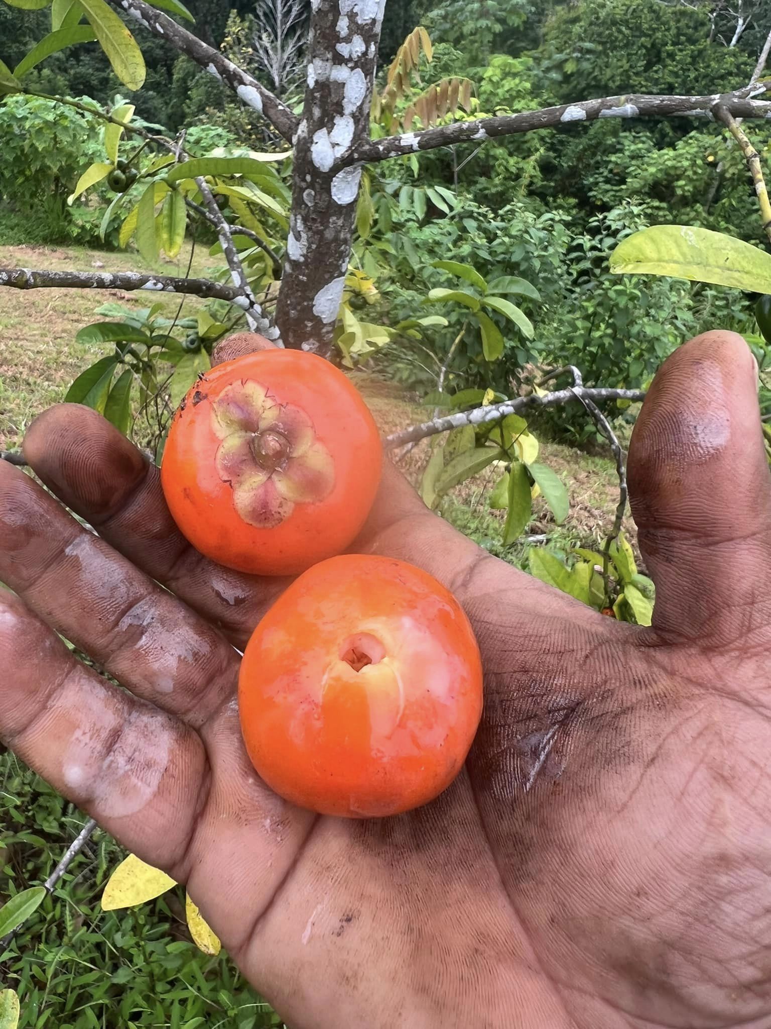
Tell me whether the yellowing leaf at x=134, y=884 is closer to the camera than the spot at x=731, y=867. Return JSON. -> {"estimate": false}
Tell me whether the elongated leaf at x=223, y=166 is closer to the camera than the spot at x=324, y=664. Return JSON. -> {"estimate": false}
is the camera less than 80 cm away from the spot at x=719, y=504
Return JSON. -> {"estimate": true}
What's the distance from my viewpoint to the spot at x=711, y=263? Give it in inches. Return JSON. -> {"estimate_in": 21.3}
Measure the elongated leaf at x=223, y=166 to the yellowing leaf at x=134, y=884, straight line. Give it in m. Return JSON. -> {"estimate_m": 0.534}
